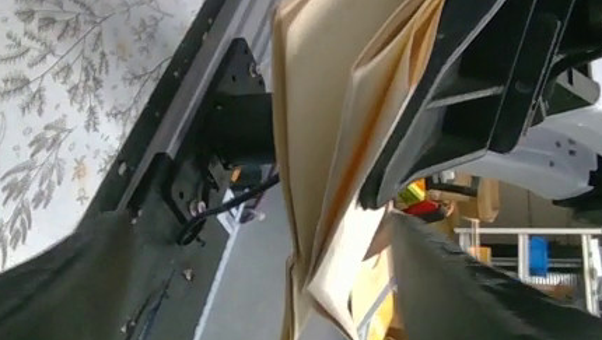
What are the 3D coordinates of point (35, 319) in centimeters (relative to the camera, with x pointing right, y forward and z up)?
(-3.8, 8.5, -2.2)

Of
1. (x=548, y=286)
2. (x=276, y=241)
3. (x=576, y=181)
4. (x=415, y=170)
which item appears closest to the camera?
(x=415, y=170)

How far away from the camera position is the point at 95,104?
1.297 ft

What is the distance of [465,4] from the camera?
174 millimetres

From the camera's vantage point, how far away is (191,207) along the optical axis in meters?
0.48

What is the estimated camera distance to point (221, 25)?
1.846ft

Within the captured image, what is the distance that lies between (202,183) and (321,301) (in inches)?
14.88

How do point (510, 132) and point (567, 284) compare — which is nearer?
point (510, 132)

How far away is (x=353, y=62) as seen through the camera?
112 mm

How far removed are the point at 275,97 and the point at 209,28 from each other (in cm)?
46.2

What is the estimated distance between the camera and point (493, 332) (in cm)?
8.3

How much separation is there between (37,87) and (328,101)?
0.953 feet

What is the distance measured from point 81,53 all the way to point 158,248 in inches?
6.10

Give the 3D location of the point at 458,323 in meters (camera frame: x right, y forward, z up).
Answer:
(0.025, 0.098, -0.024)

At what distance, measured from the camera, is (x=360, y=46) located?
0.11m

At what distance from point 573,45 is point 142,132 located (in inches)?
11.56

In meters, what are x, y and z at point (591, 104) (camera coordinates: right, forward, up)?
(0.168, 0.358, 0.039)

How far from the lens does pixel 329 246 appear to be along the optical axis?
0.407 feet

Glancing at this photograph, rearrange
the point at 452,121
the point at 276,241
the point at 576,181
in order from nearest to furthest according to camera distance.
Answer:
1. the point at 452,121
2. the point at 576,181
3. the point at 276,241

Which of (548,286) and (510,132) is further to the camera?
(548,286)

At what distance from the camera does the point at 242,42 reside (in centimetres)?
58.1

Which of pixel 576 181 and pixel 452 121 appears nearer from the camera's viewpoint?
pixel 452 121

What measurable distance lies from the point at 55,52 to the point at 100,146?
0.07 meters
